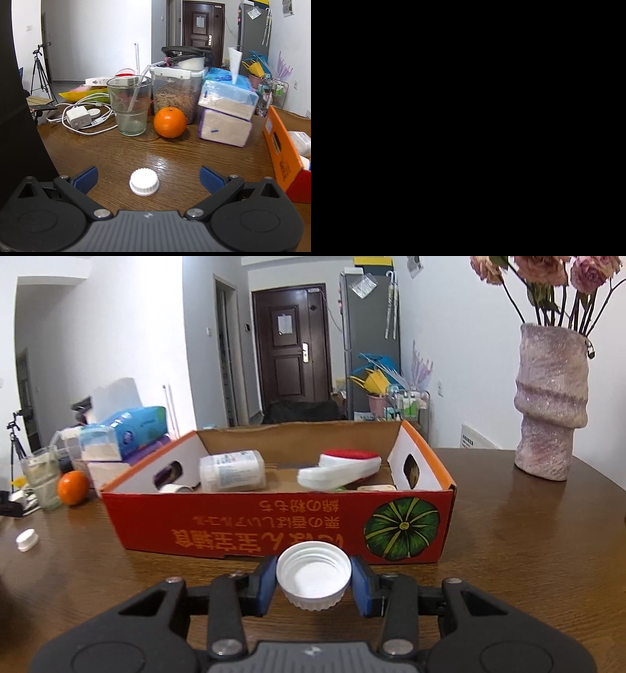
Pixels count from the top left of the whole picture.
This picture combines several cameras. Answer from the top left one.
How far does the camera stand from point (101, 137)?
0.321 metres

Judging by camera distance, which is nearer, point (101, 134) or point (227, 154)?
point (227, 154)

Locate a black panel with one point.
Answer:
(5, 103)

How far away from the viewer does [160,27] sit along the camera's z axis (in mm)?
2589

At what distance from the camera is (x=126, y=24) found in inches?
89.49

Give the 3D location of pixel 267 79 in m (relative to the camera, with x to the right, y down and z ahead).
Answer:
(1.475, -0.615, 1.631)

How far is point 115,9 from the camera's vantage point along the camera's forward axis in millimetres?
2153

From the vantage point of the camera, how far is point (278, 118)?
0.842 feet

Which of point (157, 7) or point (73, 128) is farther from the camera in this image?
point (157, 7)

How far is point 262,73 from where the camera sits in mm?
1878

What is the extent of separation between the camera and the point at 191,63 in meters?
0.322

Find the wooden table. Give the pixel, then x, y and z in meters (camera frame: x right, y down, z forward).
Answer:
(107, 152), at (-0.088, 0.049, 0.283)

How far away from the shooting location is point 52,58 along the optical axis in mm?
3175

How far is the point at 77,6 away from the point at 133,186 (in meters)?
3.638

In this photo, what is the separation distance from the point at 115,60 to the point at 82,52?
85.1 cm

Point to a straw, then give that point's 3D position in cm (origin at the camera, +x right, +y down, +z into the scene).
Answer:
(130,106), at (-4.6, -3.7, 29.3)

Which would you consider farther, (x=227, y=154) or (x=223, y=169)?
(x=227, y=154)

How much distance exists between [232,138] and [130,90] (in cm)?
21.6

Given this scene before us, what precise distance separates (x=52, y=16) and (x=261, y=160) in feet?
14.522

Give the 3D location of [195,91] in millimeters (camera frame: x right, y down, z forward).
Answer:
(84, -72, 323)

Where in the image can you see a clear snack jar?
(174,97)
